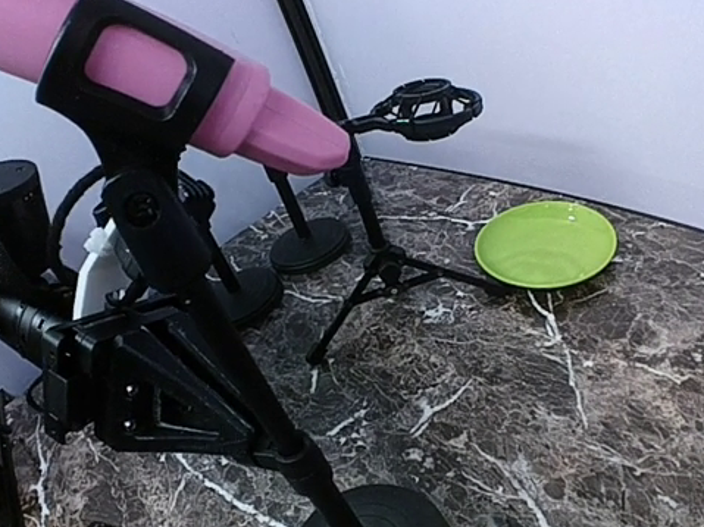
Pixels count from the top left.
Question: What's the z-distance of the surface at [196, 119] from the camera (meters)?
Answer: It's roughly 0.134 m from the lens.

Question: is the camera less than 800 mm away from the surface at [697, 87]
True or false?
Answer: true

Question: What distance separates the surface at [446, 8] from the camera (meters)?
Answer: Close to 0.586 m.

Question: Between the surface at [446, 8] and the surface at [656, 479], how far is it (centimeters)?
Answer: Roughly 56.6 cm in a straight line.

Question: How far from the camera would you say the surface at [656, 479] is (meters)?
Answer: The depth is 0.279 m.

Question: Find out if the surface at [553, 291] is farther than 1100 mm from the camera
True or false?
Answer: false

